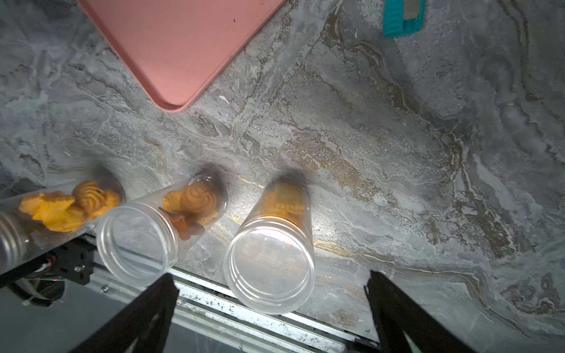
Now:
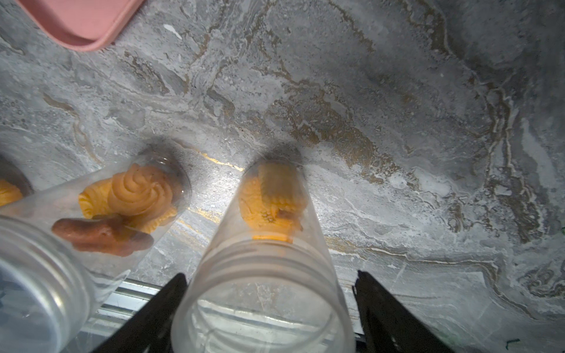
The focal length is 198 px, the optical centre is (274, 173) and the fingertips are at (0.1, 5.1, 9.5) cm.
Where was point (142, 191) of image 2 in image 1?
[200, 197]
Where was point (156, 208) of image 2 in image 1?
[206, 210]
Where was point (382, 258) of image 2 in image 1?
[374, 264]
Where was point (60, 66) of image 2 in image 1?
[156, 119]
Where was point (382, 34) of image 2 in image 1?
[358, 98]
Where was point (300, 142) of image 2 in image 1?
[304, 169]
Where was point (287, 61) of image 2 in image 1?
[295, 116]
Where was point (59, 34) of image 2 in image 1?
[160, 102]
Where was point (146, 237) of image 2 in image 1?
[200, 227]
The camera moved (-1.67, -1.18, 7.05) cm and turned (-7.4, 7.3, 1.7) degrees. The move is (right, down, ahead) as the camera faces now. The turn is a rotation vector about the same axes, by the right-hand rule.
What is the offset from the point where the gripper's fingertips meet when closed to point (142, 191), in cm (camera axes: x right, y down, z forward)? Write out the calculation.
Same point in image 1: (200, 197)
Lens distortion: small
Without the rotation = (200, 197) rotated by (7.4, -7.3, -1.7) degrees = (171, 175)
Disparity in x = 171 - 142 = 29 px
Pixels from centre = 171 - 274 = -103 px
Depth = (focal length * move right - pixels from centre * move ahead) / disparity = (198 * (-1.67) - (-103) * 7.05) / 29 = (-330.66 - (-726.15)) / 29 = 395.49 / 29 = 13.6 cm
Right of the camera = (x - centre x) * depth / focal length = (142 - 274) * 13.6 / 198 = -9.1 cm
Down from the camera = (y - centre y) * depth / focal length = (191 - 173) * 13.6 / 198 = 1.2 cm
From the fingertips = (right, down, depth) - fingertips = (-9.1, 1.2, 13.6) - (0.1, 5.1, 9.5) = (-9.2, -3.9, 4.1) cm
Would closing now pinch that exact spot? no
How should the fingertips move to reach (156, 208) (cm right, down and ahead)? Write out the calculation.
Same point in image 1: (206, 210)
Lens distortion: small
Without the rotation = (206, 210) rotated by (7.4, -7.3, -1.7) degrees = (179, 188)
Disparity in x = 179 - 156 = 23 px
Pixels from centre = 179 - 274 = -95 px
Depth = (focal length * move right - pixels from centre * move ahead) / disparity = (198 * (-1.67) - (-95) * 7.05) / 23 = (-330.66 - (-669.75)) / 23 = 339.09 / 23 = 14.7 cm
Right of the camera = (x - centre x) * depth / focal length = (156 - 274) * 14.7 / 198 = -8.8 cm
Down from the camera = (y - centre y) * depth / focal length = (208 - 173) * 14.7 / 198 = 2.6 cm
From the fingertips = (right, down, depth) - fingertips = (-8.8, 2.6, 14.7) - (0.1, 5.1, 9.5) = (-8.9, -2.5, 5.2) cm
Would closing now pinch that exact spot? no
